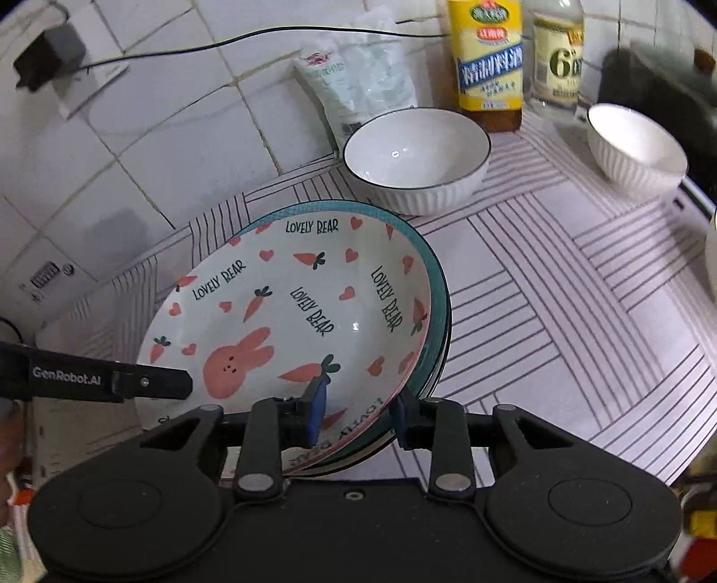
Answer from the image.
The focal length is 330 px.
If I'm looking through this camera, how far away is point (549,357)?
203 mm

The teal plate seen at (432,268) is how far from the camera?
159 mm

Point (435,141) — depth?
281 mm

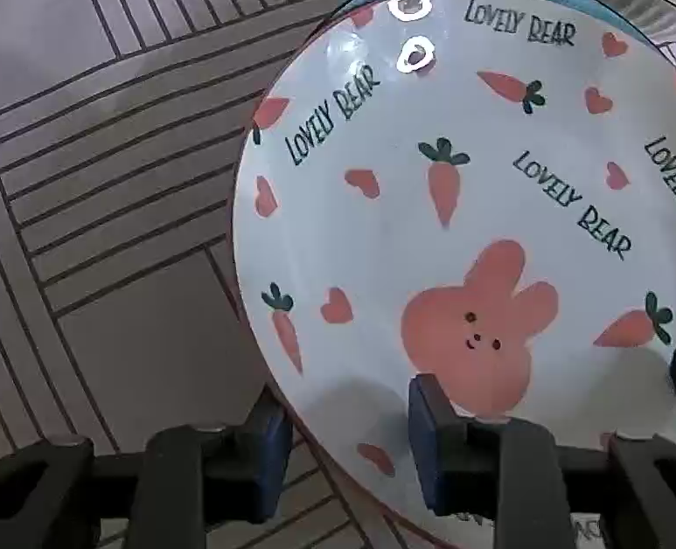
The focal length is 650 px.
If I'm looking through this camera, how far away is the rabbit plate seen at (512,192)?
199 mm

Point (404,121) is how far from the camera?
192 mm

Point (438,260) — depth?
187 mm

